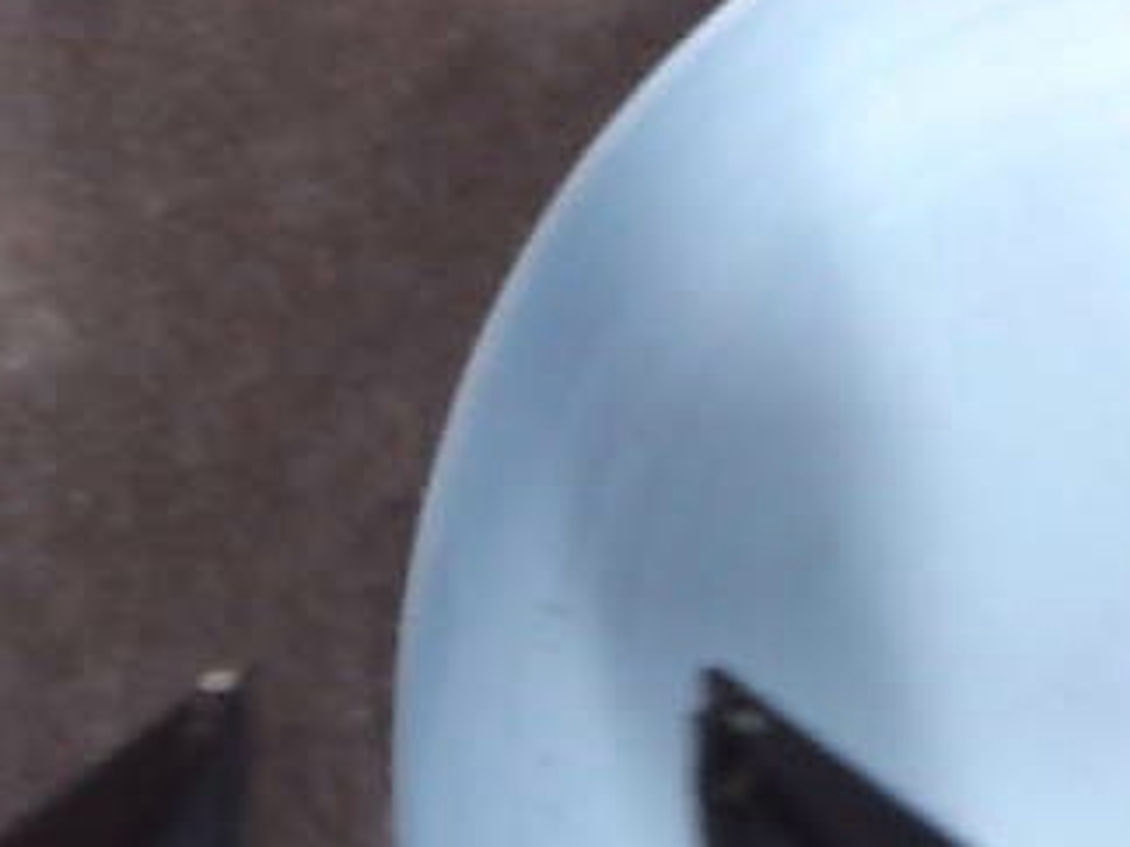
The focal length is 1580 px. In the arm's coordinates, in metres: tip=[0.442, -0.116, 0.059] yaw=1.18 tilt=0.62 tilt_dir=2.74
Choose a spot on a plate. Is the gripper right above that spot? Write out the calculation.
Plate: at (1026, 358)
Spot straight below the gripper: (473, 748)
Offset right in the image ≈ 0.065 m
Offset up in the image ≈ 0.044 m
Image right, in the arm's axes = (cos(yaw), sin(yaw)) = (cos(1.18), sin(1.18)) = (0.381, 0.925)
Image up, in the arm's axes = (-sin(yaw), cos(yaw)) = (-0.925, 0.381)
Move = offset right * image right + offset up * image up = 0.065 * (0.381, 0.925) + 0.044 * (-0.925, 0.381) = (-0.016, 0.077) m
Goal = tip + move = (0.442, -0.116) + (-0.016, 0.077) = (0.426, -0.039) m
Length of the move = sqrt((-0.016)^2 + 0.077^2) = 0.079 m
Lined up (within 0.02 m)? 0.079 >= 0.02, so no
